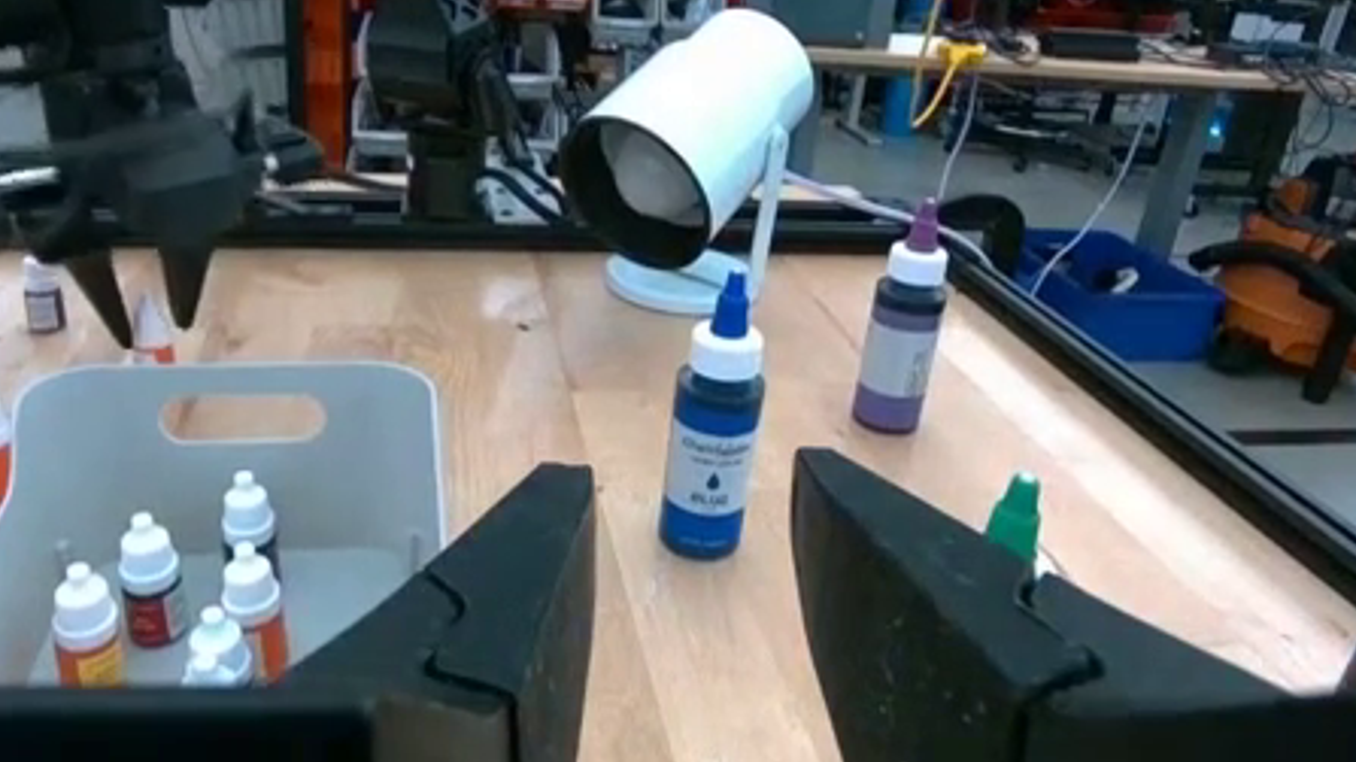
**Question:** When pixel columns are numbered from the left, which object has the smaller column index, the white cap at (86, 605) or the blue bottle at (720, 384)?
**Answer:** The white cap.

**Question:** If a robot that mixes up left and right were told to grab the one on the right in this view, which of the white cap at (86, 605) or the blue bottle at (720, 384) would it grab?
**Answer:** The white cap.

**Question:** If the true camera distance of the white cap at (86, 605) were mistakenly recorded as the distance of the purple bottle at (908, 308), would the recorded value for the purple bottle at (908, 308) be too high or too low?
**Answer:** Too low.

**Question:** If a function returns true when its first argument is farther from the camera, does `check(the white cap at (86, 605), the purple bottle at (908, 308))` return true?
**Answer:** No.

